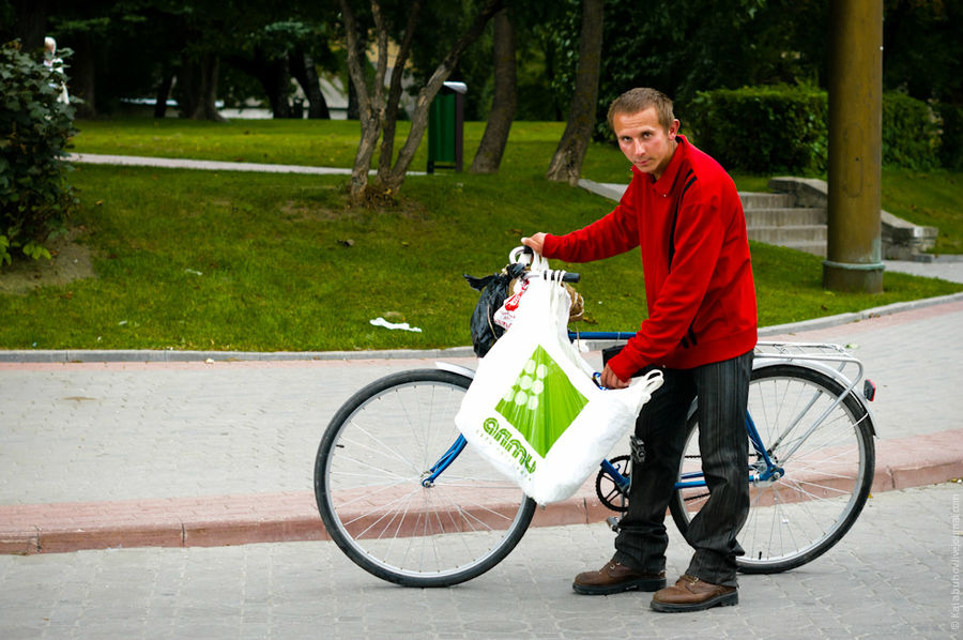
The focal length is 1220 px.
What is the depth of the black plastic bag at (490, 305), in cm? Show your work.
Edges: (525, 265), (478, 357)
Real size ≈ 39.5 cm
Size in pixels = √((525 − 478)² + (357 − 265)²) = 103 px
Distance from the camera = focal length × real size / size in pixels = 1220 × 39.5 / 103 = 467.9 cm
